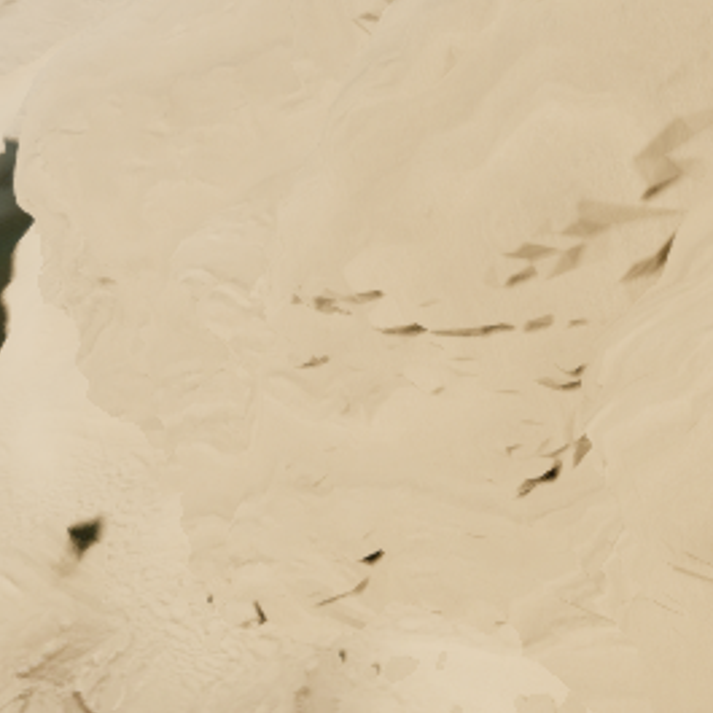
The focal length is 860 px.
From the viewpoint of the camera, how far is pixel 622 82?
494 inches

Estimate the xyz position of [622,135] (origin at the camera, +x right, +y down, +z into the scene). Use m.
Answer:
(3.41, -3.02, 12.55)

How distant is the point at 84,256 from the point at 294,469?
1271 cm

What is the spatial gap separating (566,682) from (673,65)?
9467 millimetres

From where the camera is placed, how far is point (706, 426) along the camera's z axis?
988cm

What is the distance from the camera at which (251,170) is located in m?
23.0

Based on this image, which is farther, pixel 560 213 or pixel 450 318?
pixel 450 318

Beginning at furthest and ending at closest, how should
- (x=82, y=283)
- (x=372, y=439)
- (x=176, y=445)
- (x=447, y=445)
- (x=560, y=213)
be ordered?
(x=82, y=283), (x=176, y=445), (x=372, y=439), (x=447, y=445), (x=560, y=213)

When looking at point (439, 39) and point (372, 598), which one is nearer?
point (439, 39)

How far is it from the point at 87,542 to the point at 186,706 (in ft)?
23.2

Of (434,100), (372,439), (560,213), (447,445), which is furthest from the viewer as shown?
(372,439)

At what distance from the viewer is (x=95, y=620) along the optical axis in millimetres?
21154

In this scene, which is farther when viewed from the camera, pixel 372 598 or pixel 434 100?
pixel 372 598

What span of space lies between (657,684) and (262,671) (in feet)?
28.8

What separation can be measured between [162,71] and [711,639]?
20.6 metres

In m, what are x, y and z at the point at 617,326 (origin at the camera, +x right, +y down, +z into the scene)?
(3.56, -0.47, 13.54)

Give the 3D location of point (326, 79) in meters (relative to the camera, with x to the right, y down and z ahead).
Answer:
(-0.89, -6.91, 21.39)

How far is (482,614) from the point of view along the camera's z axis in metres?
16.7

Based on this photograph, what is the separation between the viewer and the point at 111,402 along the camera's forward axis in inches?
1115

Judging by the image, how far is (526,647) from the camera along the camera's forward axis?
1619 centimetres

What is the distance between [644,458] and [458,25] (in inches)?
306

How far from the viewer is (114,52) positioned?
85.1 ft

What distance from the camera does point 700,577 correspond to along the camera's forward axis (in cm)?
1086
